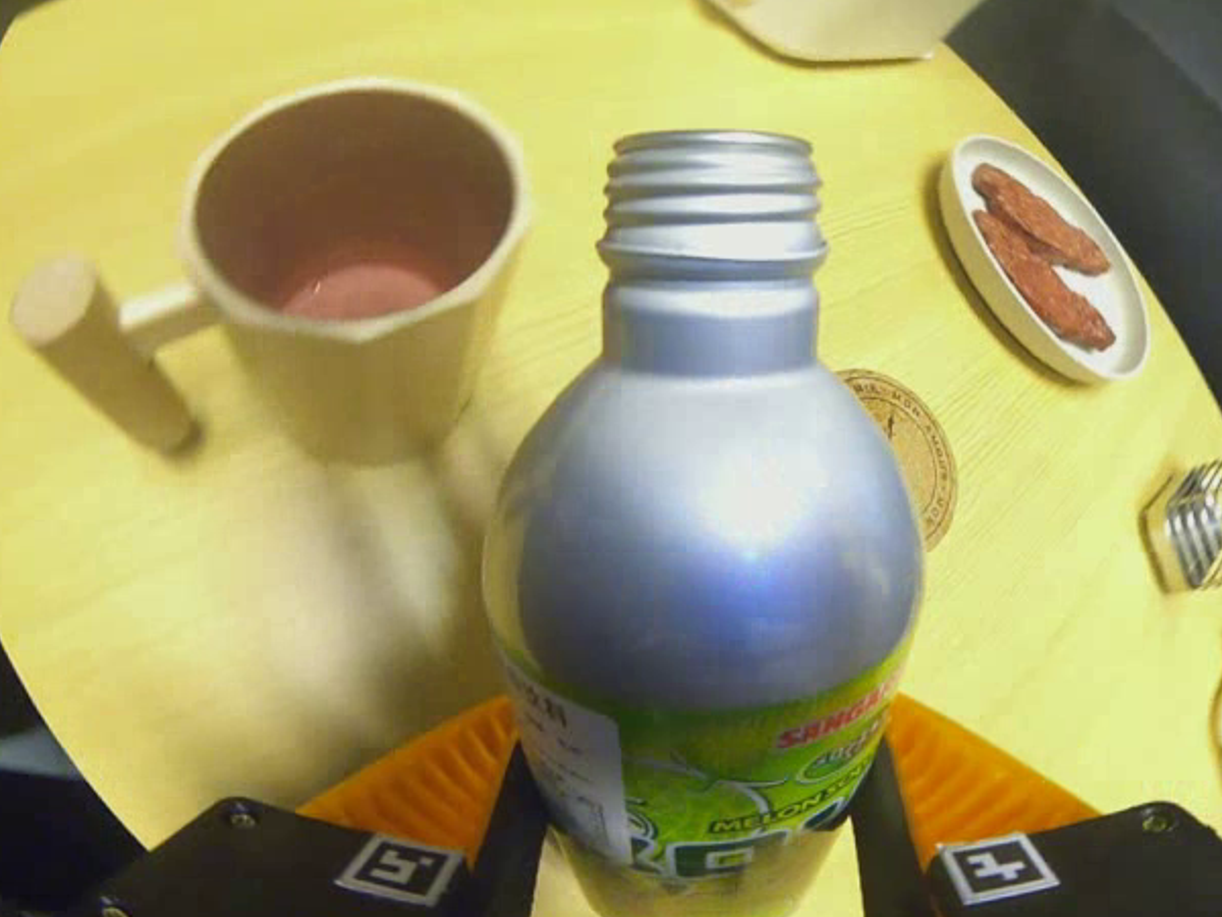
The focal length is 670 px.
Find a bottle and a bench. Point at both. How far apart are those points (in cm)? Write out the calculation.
Bottle: pixel (703, 528), depth ≈ 7.4 cm
Bench: pixel (239, 630), depth ≈ 16.4 cm
Difference across the image ≈ 15.7 cm
Depth difference = 16.4 − 7.4 = 9.0 cm
Total distance = √(difference across the image² + depth difference²) = √(15.7² + 9.0²) = 18.1 cm
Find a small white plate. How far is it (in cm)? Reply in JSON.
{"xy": [1106, 355], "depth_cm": 35.1}
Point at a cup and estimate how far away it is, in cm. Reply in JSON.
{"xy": [357, 265], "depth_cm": 20.4}
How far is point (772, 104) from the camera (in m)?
0.348
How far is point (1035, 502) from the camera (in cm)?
29.1
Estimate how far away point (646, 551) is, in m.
0.074
